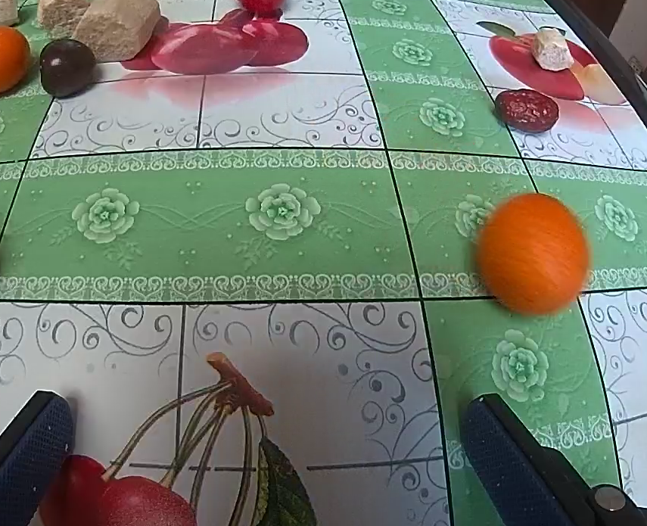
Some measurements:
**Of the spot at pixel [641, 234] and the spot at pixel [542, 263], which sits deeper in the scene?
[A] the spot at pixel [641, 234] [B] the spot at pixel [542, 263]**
A

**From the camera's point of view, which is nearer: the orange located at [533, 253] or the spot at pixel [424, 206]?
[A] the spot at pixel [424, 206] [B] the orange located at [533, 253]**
B

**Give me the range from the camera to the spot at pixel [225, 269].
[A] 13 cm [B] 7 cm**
A

